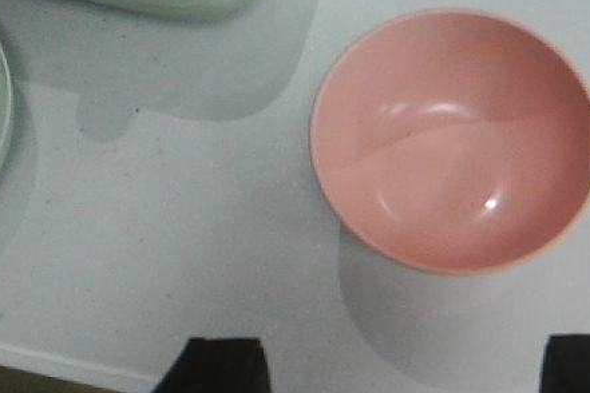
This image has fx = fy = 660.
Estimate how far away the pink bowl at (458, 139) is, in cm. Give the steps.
Real size ~ 13.9 cm
Opposite edges: (330, 203), (579, 78)
Size in the image = sqrt((579 - 330)**2 + (203 - 78)**2) = 279 px
Depth = focal length * real size / size in the image = 660 * 13.9 / 279 = 32.9 cm
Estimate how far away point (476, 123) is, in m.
0.362
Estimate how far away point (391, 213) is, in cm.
34.1
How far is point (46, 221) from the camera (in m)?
0.342
